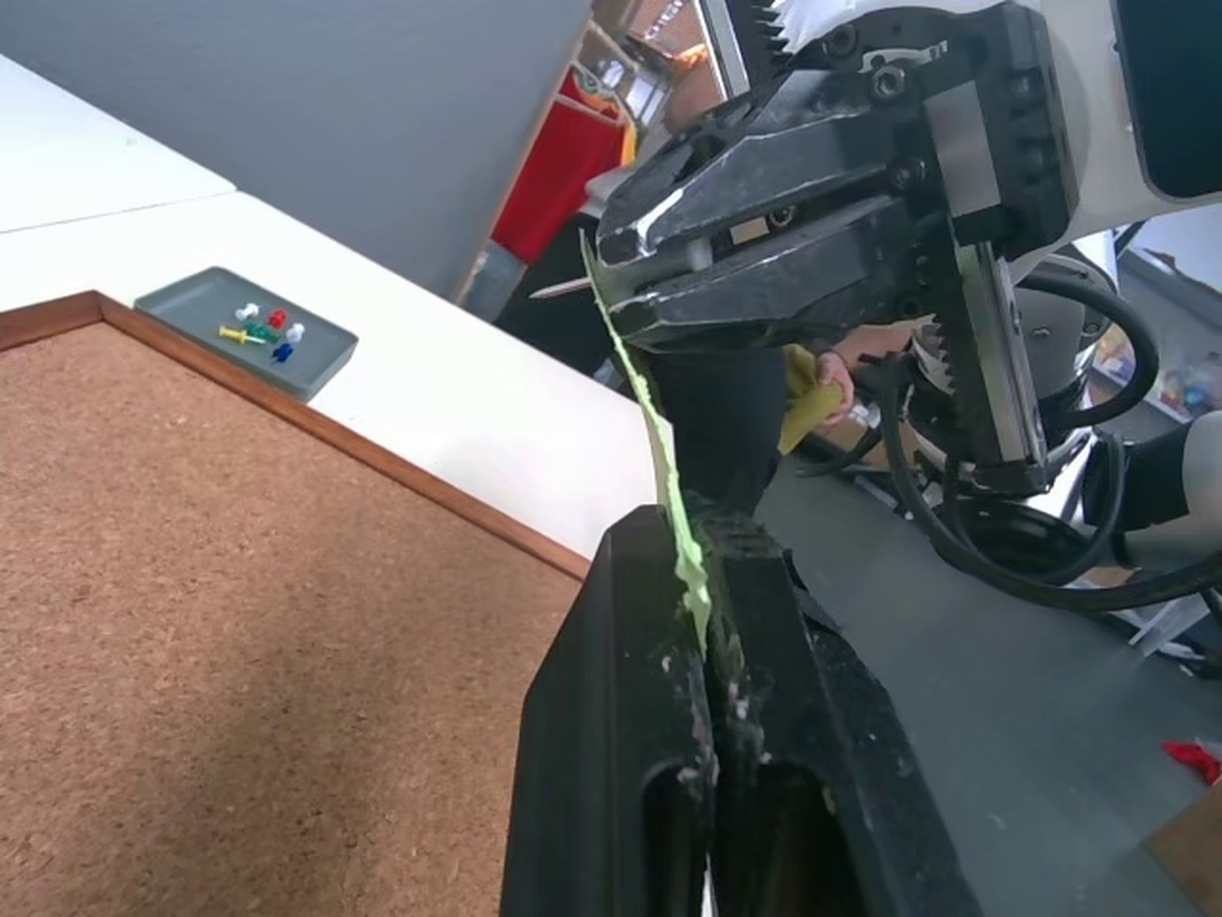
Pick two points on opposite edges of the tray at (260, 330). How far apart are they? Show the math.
Real size ~ 9.6 cm
Endpoints: (174, 283), (336, 372)
Apparent size = sqrt((336 - 174)**2 + (372 - 283)**2) = 185 px
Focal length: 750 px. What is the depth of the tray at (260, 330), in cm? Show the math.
Distance = focal length * real size / apparent size = 750 * 9.6 / 185 = 38.9 cm
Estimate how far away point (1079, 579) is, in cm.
28.0
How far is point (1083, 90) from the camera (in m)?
0.127
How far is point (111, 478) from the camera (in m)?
0.259
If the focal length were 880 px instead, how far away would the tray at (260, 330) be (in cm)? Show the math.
Distance = focal length * real size / apparent size = 880 * 9.6 / 185 = 45.7 cm
